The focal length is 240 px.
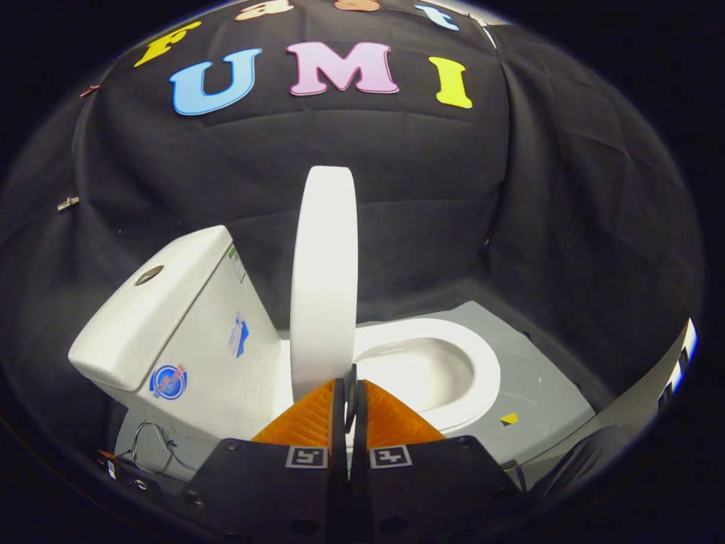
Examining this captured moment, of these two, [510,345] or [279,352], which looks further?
[510,345]

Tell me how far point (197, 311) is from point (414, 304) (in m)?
1.12

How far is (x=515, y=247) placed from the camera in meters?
0.98

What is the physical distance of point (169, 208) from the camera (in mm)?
658

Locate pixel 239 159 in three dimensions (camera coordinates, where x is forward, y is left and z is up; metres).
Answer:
(0.647, 0.400, 0.431)

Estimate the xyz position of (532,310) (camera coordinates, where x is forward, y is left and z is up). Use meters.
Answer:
(0.976, -0.853, -0.215)

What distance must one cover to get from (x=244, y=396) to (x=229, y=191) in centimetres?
73.5

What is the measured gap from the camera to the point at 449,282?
1235 millimetres

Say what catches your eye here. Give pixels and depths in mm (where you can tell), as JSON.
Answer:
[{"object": "grey floor plate", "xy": [532, 378], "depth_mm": 707}, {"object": "lid", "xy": [322, 279]}, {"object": "round flush button", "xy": [149, 274], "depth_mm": 253}]

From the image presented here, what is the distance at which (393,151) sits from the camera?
75.2 centimetres

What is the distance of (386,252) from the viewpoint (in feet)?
3.32

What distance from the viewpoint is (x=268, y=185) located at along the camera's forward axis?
28.88 inches

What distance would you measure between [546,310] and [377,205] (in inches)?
37.17

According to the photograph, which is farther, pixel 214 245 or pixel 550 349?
pixel 550 349

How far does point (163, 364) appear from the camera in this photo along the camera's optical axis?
0.527ft

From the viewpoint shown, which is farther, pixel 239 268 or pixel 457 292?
pixel 457 292

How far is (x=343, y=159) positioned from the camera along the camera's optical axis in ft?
2.42

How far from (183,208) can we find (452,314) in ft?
4.43
